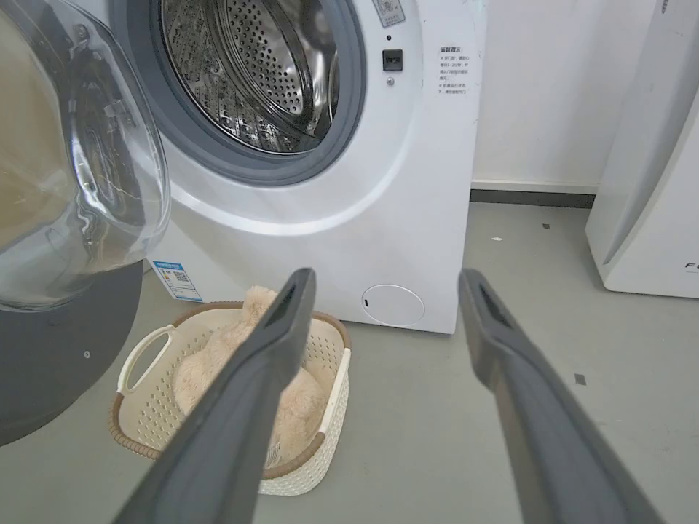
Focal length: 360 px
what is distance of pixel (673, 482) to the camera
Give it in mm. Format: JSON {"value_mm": 436}
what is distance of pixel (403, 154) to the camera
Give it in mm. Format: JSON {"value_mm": 446}
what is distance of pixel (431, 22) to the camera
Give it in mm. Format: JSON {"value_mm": 342}
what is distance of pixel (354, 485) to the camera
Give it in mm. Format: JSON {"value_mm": 505}
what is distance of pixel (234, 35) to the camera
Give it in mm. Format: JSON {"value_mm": 765}
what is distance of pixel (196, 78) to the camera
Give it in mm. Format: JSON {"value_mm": 711}
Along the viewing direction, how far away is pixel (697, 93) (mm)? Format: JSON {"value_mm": 433}
